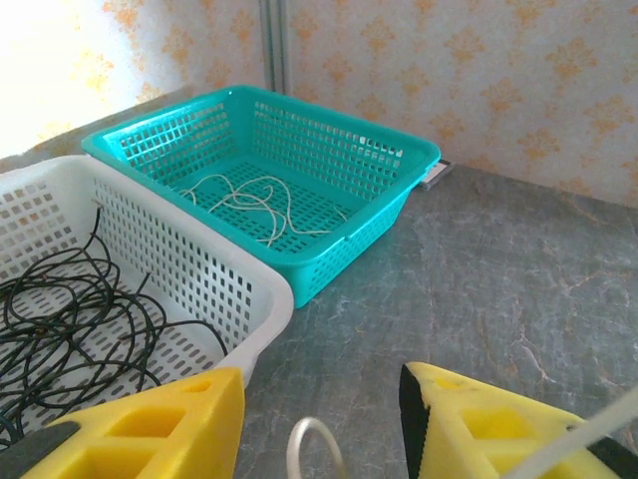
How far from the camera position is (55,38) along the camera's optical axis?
1.443ft

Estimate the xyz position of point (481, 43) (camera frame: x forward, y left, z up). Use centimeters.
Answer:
(56.4, -24.4, 28.6)

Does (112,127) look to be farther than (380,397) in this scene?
Yes

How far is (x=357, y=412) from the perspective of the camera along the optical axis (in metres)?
0.313

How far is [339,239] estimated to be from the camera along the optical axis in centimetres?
31.5

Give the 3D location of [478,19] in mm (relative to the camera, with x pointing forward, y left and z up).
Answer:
(551, -233, 313)

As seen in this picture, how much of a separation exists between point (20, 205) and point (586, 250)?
2.074 ft

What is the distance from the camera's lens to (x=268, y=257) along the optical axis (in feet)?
0.979

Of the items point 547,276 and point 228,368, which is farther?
point 547,276

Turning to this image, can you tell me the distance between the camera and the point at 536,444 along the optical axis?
5.9 cm

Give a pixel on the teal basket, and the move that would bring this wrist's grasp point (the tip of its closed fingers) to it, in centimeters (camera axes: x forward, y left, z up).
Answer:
(399, 160), offset (37.5, -10.1, 13.1)

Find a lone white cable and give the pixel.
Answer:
(315,427)

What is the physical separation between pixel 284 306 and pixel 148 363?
15.8 centimetres

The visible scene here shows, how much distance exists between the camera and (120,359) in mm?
342

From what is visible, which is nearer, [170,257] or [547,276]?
[170,257]

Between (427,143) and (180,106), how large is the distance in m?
0.337

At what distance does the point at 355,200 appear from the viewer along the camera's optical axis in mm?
525

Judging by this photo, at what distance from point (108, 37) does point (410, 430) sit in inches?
22.60

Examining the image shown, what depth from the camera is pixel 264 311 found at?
0.285 m
